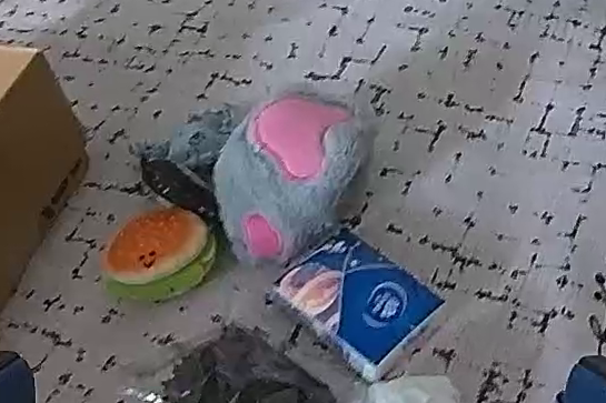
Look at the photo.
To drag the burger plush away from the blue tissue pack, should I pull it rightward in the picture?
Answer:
No.
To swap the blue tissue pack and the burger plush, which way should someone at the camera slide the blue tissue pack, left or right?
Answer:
Left.
